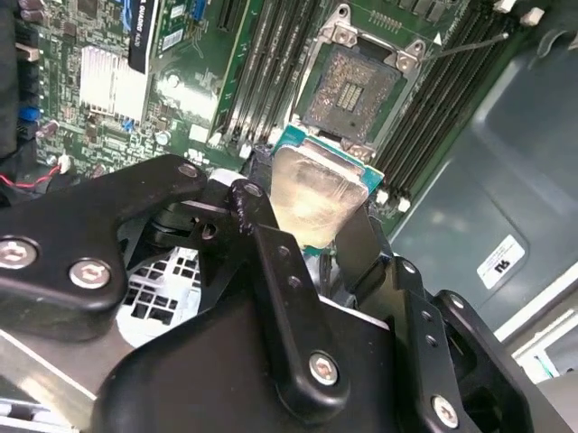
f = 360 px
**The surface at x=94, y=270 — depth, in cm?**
approximately 6.1 centimeters

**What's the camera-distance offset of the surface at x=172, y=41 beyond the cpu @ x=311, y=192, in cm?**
approximately 5.3 centimeters

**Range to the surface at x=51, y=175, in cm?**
approximately 29.3 centimeters

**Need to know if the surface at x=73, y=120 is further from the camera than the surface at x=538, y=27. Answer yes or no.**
yes

